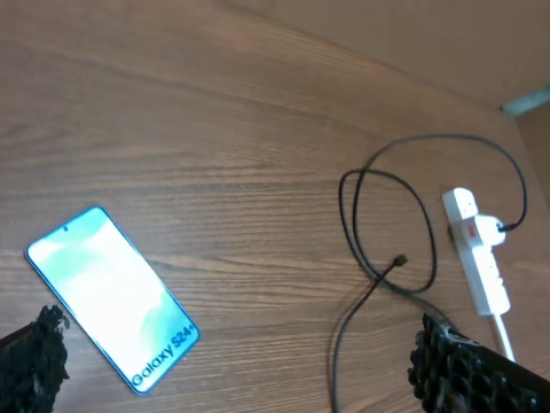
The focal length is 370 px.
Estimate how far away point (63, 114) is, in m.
0.367
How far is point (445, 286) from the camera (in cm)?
56.4
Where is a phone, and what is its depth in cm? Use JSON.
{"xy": [91, 265], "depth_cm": 32.6}
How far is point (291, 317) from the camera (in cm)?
41.4
